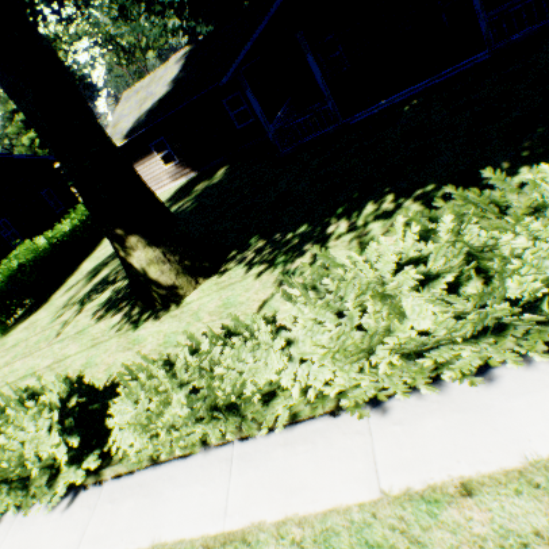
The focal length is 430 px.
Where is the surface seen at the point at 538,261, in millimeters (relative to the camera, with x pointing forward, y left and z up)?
(4500, -2535, 134)

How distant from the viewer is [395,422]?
485 centimetres

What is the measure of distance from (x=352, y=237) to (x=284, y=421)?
4.55 meters

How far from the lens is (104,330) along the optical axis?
11.5m

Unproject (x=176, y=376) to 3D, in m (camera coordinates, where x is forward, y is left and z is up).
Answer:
(6.19, 1.45, -1.47)

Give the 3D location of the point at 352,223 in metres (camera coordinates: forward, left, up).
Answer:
(9.38, -1.59, 1.09)

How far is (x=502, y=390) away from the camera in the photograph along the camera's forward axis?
4591mm

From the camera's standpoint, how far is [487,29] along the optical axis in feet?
44.8

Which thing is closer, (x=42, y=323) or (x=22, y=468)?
(x=22, y=468)

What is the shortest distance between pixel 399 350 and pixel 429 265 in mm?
1045

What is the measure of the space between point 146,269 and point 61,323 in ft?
19.1

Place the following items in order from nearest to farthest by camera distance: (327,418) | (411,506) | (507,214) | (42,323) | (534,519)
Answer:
1. (534,519)
2. (411,506)
3. (507,214)
4. (327,418)
5. (42,323)

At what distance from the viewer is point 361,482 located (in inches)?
176

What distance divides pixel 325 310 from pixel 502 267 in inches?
72.0

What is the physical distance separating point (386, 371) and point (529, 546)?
6.62 feet

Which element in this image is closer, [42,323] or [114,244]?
[114,244]

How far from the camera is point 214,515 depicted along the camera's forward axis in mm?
4934

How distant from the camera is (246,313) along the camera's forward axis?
27.9ft

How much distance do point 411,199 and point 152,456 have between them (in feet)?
22.0

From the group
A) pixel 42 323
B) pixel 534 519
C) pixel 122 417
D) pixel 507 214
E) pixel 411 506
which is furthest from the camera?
pixel 42 323

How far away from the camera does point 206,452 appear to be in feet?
19.0

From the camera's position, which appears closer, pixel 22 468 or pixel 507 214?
pixel 507 214

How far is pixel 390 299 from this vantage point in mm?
5056
